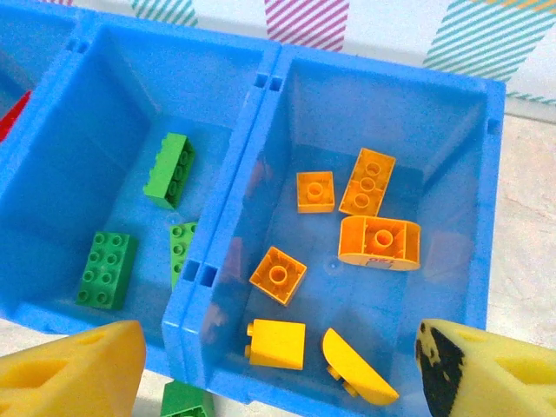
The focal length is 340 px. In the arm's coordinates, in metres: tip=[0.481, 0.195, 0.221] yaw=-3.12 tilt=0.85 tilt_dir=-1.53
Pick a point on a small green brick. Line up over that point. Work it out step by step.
Small green brick: pixel (184, 400)
Spot straight below the gripper: (285, 346)
Gap right in the image ≈ -0.075 m
Gap up in the image ≈ -0.035 m
Image right, in the arm's axes = (cos(yaw), sin(yaw)) = (cos(-3.12), sin(-3.12)) = (-1.000, -0.022)
Image up, in the arm's axes = (-sin(yaw), cos(yaw)) = (0.022, -1.000)
Move = gap right × image right + gap up × image up = -0.075 × (-1.000, -0.022) + (-0.035) × (0.022, -1.000) = (0.074, 0.037) m
New position = tip + move = (0.481, 0.195) + (0.074, 0.037) = (0.555, 0.232) m
Distance to move = √(0.074² + 0.037²) = 0.083 m
Lined up already (within 0.02 m)? 0.083 ≥ 0.02, so no
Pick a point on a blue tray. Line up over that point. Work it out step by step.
Blue tray: pixel (331, 104)
Spot straight below the gripper: (285, 346)
Gap right in the image ≈ 0.041 m
Gap up in the image ≈ 0.177 m
Image right, in the arm's axes = (cos(yaw), sin(yaw)) = (cos(-3.12), sin(-3.12)) = (-1.000, -0.022)
Image up, in the arm's axes = (-sin(yaw), cos(yaw)) = (0.022, -1.000)
Move = gap right × image right + gap up × image up = 0.041 × (-1.000, -0.022) + 0.177 × (0.022, -1.000) = (-0.037, -0.178) m
New position = tip + move = (0.481, 0.195) + (-0.037, -0.178) = (0.444, 0.017) m
Distance to move = √((-0.037)² + (-0.178)²) = 0.182 m
Lined up already (within 0.02 m)? 0.182 ≥ 0.02, so no
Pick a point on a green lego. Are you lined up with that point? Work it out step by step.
Green lego: pixel (105, 280)
Spot straight below the gripper: (285, 346)
Gap right in the image ≈ -0.150 m
Gap up in the image ≈ 0.053 m
Image right, in the arm's axes = (cos(yaw), sin(yaw)) = (cos(-3.12), sin(-3.12)) = (-1.000, -0.022)
Image up, in the arm's axes = (-sin(yaw), cos(yaw)) = (0.022, -1.000)
Move = gap right × image right + gap up × image up = -0.150 × (-1.000, -0.022) + 0.053 × (0.022, -1.000) = (0.151, -0.050) m
New position = tip + move = (0.481, 0.195) + (0.151, -0.050) = (0.632, 0.145) m
Distance to move = √(0.151² + (-0.050)²) = 0.159 m
Lined up (within 0.02 m)? 0.159 ≥ 0.02, so no
